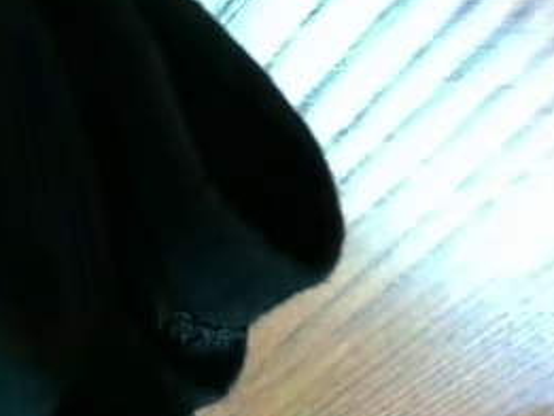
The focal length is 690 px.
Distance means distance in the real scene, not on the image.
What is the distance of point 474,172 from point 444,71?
0.03 meters

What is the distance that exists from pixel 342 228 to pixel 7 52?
0.07 meters

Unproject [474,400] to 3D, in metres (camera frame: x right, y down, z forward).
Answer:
(0.051, 0.051, 0.205)

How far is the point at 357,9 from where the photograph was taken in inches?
4.31

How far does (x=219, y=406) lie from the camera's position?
0.17 meters

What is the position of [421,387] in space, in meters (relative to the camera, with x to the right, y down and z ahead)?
(0.035, 0.045, 0.193)

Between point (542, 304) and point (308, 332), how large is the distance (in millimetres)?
57

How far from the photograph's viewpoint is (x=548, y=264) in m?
0.17

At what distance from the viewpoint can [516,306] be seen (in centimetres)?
17.9

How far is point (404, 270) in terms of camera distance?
0.16 meters

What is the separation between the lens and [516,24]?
0.12 metres

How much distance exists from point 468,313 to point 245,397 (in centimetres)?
5.6

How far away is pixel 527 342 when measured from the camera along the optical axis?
0.19m

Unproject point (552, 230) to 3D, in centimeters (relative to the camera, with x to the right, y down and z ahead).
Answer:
(5.6, 0.4, 16.2)

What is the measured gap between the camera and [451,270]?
6.40 inches

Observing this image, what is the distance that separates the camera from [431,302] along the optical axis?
0.17 m
